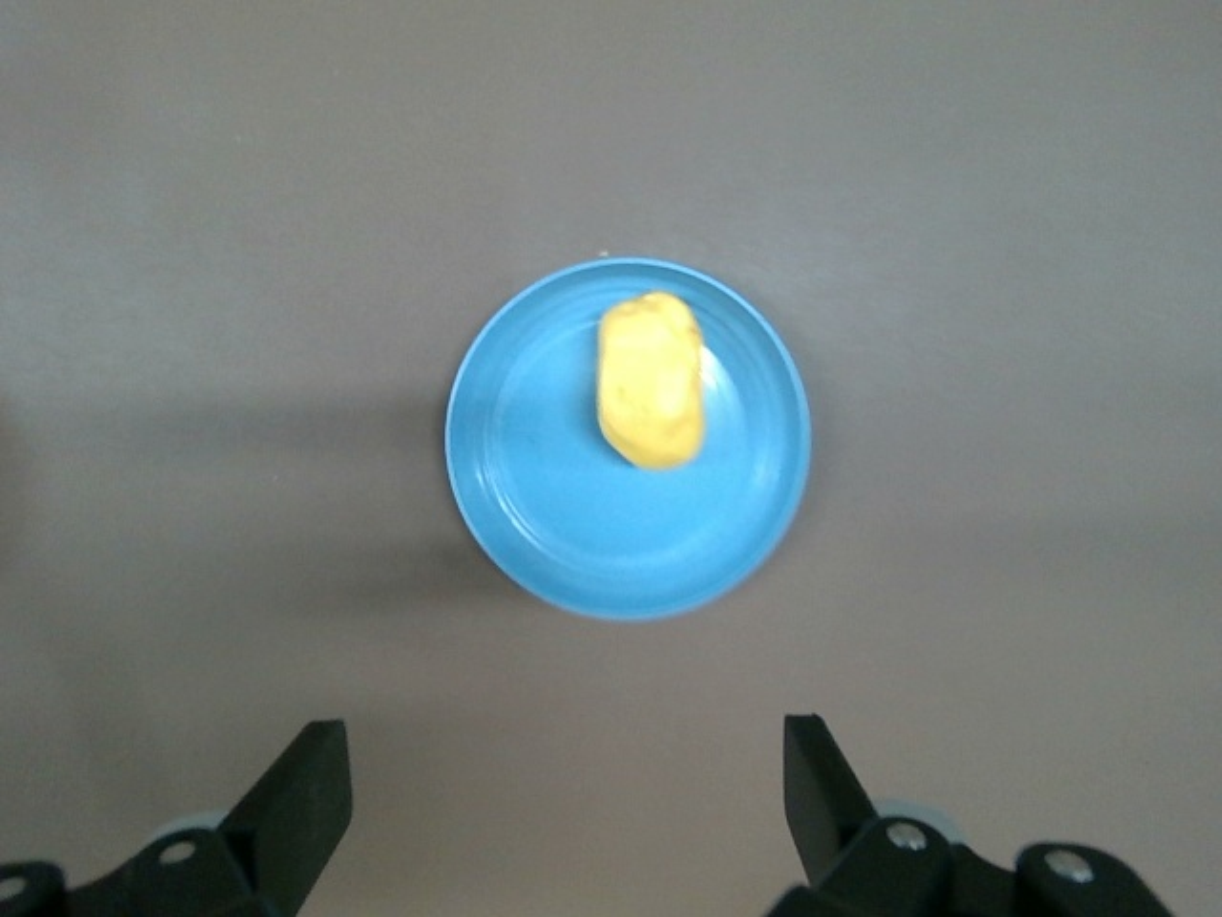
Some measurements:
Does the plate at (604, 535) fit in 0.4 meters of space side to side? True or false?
True.
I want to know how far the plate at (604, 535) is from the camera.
Approx. 42.2 centimeters.
